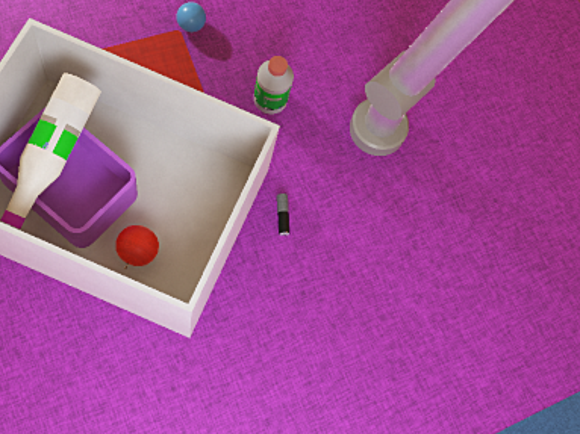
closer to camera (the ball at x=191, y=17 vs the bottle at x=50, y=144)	The bottle.
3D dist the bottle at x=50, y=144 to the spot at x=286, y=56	1.5 feet.
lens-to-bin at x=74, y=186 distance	4.4 feet.
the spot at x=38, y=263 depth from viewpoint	4.1 feet.
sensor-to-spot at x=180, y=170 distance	4.5 feet.
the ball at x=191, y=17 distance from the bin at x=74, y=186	1.1 feet.
